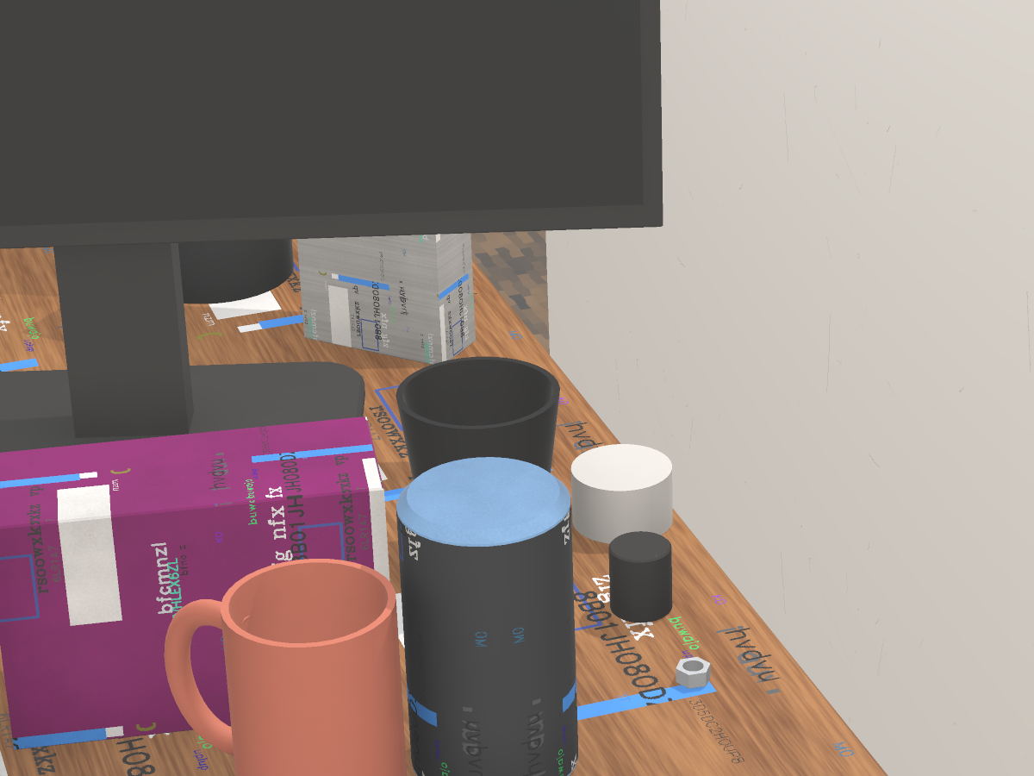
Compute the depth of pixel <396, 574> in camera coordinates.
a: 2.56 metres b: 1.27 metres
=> b
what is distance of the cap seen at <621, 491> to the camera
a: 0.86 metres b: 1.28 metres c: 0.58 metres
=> b
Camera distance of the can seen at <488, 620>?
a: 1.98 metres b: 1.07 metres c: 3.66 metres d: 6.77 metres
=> b
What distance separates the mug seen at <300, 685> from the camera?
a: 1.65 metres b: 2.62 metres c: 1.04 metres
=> c
